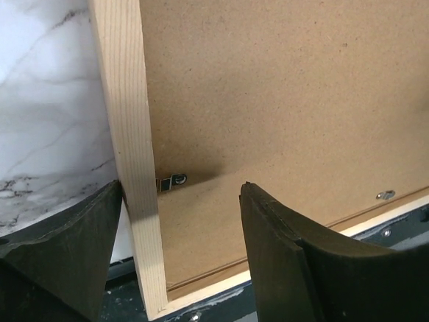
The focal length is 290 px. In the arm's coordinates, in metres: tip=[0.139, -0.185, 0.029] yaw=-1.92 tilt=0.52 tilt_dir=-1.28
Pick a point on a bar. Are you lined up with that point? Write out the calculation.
Bar: pixel (124, 120)
Spot straight below the gripper: (175, 176)
Offset right in the picture ~ -0.024 m
Offset up in the picture ~ 0.042 m
Picture right, in the arm's axes = (cos(yaw), sin(yaw)) = (cos(-1.92), sin(-1.92)) = (-0.342, -0.940)
Picture up, in the arm's axes = (-sin(yaw), cos(yaw)) = (0.940, -0.342)
Move = offset right * picture right + offset up * picture up = -0.024 * (-0.342, -0.940) + 0.042 * (0.940, -0.342) = (0.048, 0.008) m
New position = tip + move = (0.139, -0.185) + (0.048, 0.008) = (0.187, -0.177) m
Distance to move = sqrt(0.048**2 + 0.008**2) = 0.049 m
Lined up (within 0.02 m)? 0.049 >= 0.02, so no
